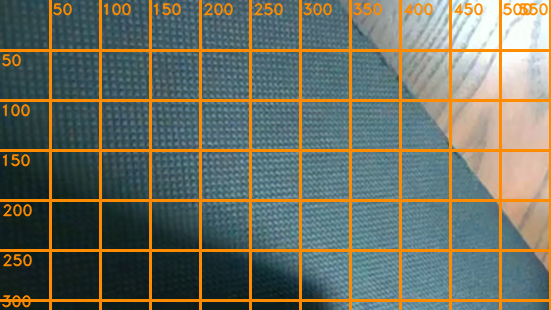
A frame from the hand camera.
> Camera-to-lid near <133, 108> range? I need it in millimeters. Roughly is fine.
roughly 85 millimetres
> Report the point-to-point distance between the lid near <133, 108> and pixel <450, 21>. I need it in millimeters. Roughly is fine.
roughly 210 millimetres
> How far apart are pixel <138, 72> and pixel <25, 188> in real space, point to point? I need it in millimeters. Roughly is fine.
roughly 22 millimetres
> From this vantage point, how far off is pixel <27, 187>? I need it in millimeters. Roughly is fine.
roughly 78 millimetres
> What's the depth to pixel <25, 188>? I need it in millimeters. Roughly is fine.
roughly 78 millimetres
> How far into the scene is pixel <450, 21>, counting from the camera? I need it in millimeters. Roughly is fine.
roughly 259 millimetres
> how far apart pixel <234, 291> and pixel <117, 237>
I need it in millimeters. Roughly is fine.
roughly 20 millimetres
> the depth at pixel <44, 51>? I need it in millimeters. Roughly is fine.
roughly 79 millimetres
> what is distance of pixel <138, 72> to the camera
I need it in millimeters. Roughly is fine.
roughly 85 millimetres
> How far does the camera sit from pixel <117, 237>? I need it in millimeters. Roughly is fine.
roughly 83 millimetres
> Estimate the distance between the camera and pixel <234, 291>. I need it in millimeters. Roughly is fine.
roughly 91 millimetres
